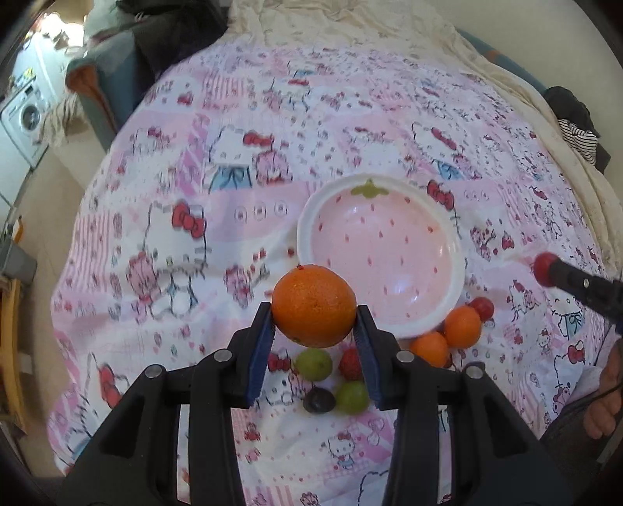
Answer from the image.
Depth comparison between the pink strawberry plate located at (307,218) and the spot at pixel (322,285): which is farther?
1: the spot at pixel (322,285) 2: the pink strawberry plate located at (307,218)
2

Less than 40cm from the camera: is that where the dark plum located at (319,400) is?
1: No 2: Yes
2

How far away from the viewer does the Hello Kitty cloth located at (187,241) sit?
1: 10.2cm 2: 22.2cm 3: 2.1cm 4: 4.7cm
2

